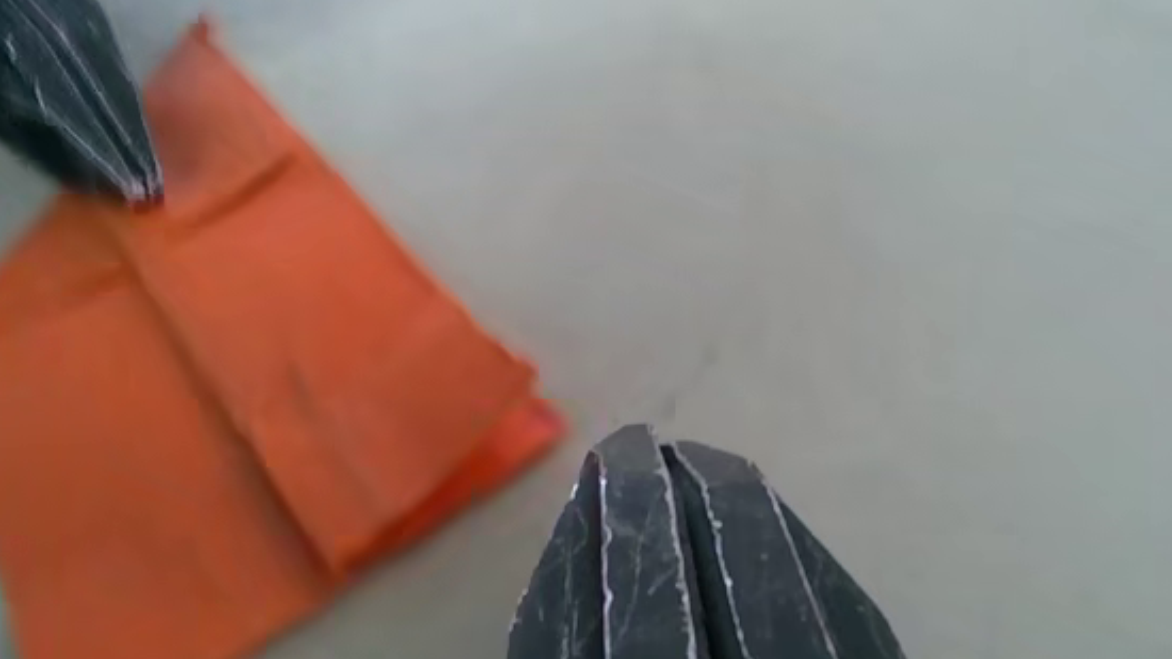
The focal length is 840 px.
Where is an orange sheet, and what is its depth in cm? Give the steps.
Location: (212, 402)
Opposite edges: (3, 589), (381, 227)
Span in the image = sqrt((381 - 3)^2 + (589 - 227)^2) = 523 px
Physical span ≈ 7.7 cm
Distance from the camera = focal length * physical span / span in the image = 840 * 7.7 / 523 = 12.4 cm
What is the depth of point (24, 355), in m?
0.14
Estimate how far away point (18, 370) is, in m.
0.13
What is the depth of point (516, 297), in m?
0.14
